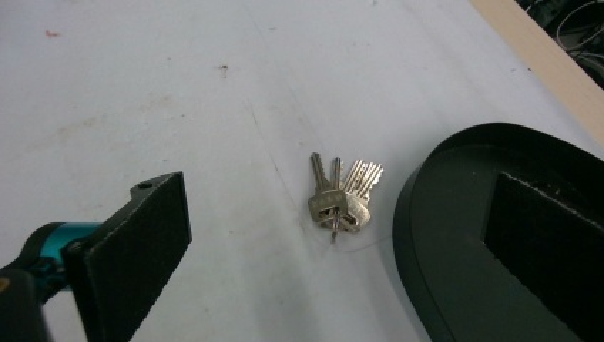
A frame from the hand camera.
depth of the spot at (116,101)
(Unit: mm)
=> The camera is 219 mm from the spot at (116,101).
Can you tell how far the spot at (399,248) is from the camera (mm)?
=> The depth is 183 mm.
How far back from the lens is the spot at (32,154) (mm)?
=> About 198 mm.
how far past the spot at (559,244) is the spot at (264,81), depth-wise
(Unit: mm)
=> Something like 169 mm.
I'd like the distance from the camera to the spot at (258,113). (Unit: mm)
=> Approximately 224 mm.
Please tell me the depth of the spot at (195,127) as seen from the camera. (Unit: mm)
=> Its depth is about 216 mm.
